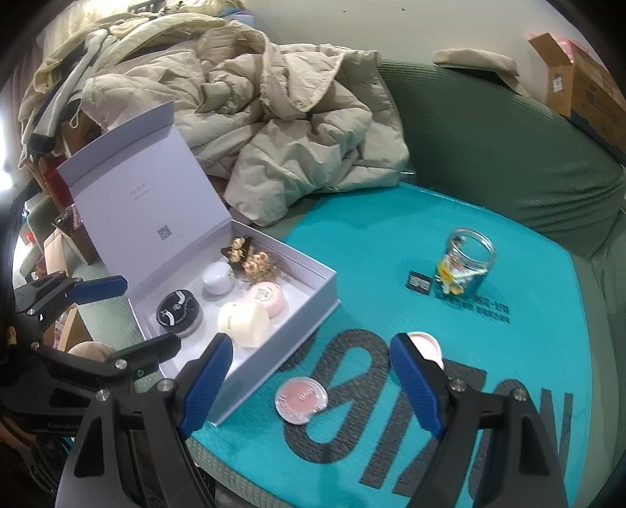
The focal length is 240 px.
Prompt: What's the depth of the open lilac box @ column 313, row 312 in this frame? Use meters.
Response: around 0.271 meters

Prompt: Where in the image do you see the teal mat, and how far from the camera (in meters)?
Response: column 353, row 242, 0.402 meters

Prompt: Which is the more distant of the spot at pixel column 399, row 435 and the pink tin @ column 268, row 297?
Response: the pink tin @ column 268, row 297

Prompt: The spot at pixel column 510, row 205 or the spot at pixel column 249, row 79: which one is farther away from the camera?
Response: the spot at pixel column 510, row 205

